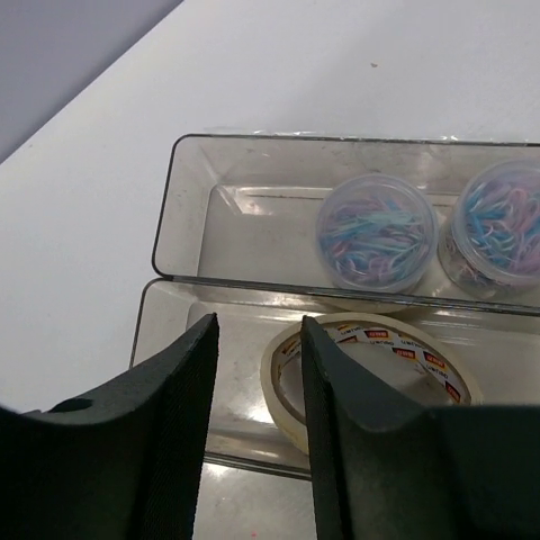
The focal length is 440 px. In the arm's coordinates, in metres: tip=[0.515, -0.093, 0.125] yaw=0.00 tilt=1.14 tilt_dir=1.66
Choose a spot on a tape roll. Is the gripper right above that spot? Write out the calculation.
Tape roll: pixel (432, 368)
Going straight down, the gripper lands at: (302, 350)
Offset right in the image ≈ 0.069 m
Offset up in the image ≈ -0.010 m
Image right, in the arm's axes = (cos(yaw), sin(yaw)) = (cos(0.00), sin(0.00)) = (1.000, 0.000)
Image up, in the arm's axes = (-sin(yaw), cos(yaw)) = (0.000, 1.000)
Move = offset right × image right + offset up × image up = 0.069 × (1.000, 0.000) + (-0.010) × (0.000, 1.000) = (0.069, -0.010) m
Goal = tip + move = (0.515, -0.093) + (0.069, -0.010) = (0.584, -0.103) m
Length of the move = √(0.069² + (-0.010)²) = 0.070 m
Lined up (within 0.02 m)? 0.070 ≥ 0.02, so no
